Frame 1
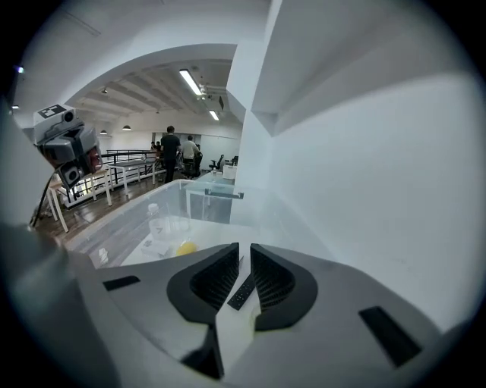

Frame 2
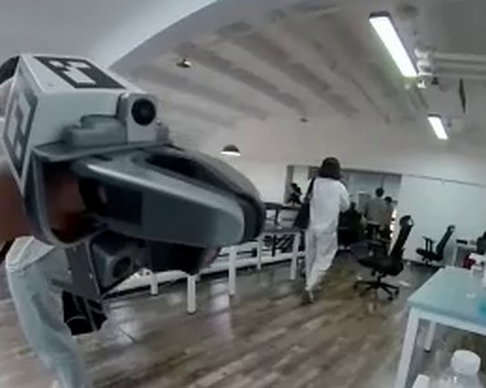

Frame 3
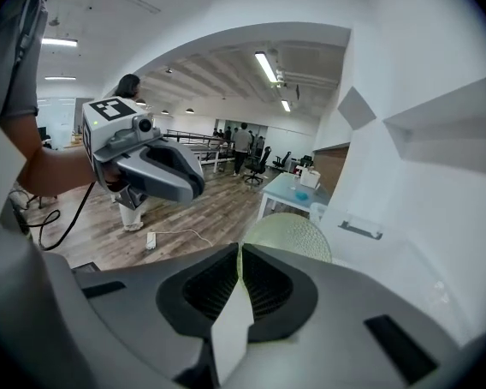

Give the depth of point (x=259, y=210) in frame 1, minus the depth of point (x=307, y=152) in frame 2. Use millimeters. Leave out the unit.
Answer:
-5836
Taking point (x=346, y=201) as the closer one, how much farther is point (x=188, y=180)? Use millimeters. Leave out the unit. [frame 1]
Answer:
300
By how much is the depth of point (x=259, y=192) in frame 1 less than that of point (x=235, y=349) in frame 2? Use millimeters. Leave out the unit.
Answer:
1568
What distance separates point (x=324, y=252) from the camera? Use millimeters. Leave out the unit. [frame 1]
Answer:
187
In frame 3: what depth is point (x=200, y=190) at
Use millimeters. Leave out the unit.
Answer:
135
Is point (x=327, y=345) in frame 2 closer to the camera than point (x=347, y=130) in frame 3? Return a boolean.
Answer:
False
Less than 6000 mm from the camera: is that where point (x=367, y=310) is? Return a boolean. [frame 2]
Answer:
True
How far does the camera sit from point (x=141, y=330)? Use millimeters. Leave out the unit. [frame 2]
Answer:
2435
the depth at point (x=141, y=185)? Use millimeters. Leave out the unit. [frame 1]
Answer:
3034
